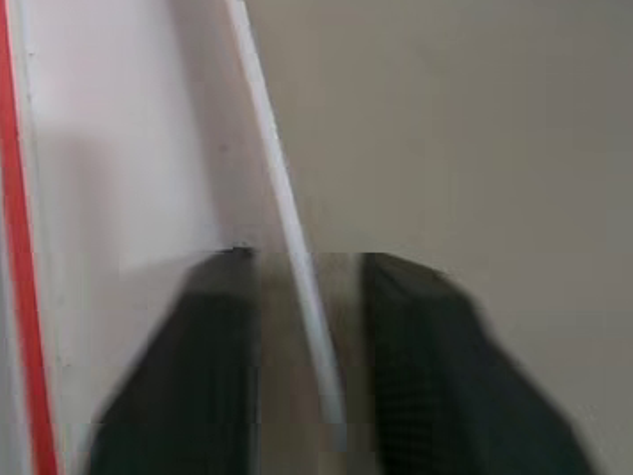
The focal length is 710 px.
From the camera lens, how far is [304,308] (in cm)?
9.2

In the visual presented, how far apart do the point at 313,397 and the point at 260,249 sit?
0.074 ft

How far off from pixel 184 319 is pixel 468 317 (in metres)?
0.032

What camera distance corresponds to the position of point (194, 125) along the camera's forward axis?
4.18 inches

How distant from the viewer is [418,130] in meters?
0.105

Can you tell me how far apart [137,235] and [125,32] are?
0.035 meters

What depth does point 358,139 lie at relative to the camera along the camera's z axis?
0.345 ft

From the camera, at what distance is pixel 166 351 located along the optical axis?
0.247 ft

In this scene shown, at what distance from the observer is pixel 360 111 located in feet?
0.349

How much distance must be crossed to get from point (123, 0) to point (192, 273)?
0.165 ft

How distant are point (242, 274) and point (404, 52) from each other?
45 mm

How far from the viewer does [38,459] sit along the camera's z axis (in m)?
0.090

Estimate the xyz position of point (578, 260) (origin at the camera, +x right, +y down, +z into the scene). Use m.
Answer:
(0.036, 0.003, 0.099)

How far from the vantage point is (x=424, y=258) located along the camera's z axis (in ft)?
0.323

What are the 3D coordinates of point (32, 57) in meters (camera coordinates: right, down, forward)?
(-0.046, -0.029, 0.109)

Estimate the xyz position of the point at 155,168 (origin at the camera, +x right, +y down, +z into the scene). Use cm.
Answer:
(-2.4, -1.1, 10.4)

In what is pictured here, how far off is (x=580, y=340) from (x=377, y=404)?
2.9 centimetres

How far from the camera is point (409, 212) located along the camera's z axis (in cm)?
10.1
